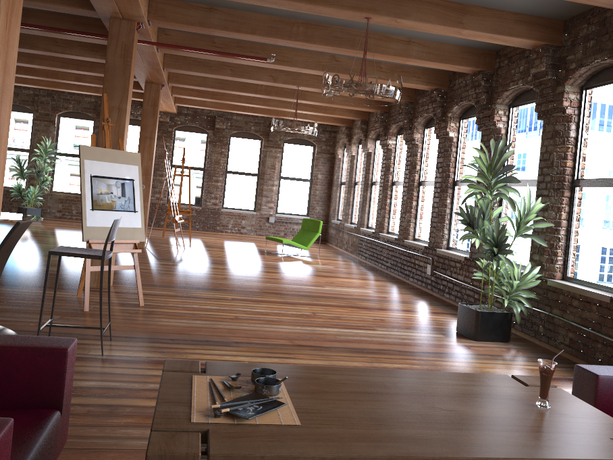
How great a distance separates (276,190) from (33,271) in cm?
944

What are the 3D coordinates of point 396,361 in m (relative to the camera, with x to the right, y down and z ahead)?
(0.75, 1.09, 5.02)

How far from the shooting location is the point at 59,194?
50.8 feet

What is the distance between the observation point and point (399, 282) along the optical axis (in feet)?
33.1

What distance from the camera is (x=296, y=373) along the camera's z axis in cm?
255

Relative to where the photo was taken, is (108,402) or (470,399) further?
(108,402)

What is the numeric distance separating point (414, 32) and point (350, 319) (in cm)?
350

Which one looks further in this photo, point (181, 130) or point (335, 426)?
point (181, 130)

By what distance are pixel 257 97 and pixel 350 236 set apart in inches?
155

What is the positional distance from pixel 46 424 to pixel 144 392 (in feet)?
4.98

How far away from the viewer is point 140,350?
4614 millimetres

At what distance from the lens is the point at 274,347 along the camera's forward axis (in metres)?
5.09

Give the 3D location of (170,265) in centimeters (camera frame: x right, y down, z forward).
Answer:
(-210, 55, 932)

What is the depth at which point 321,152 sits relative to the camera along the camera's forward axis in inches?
652

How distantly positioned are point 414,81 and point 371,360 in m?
5.23

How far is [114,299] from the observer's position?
640 cm

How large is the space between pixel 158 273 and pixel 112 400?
5.01 meters

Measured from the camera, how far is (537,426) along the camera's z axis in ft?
7.20

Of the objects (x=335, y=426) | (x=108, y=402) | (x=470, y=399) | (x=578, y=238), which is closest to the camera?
(x=335, y=426)

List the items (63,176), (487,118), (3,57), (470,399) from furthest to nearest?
(63,176) → (487,118) → (3,57) → (470,399)

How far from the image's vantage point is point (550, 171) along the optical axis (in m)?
6.23

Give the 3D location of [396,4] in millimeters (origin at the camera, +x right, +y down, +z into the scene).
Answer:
(891, -2228, 5771)

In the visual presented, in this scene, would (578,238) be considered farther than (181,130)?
No
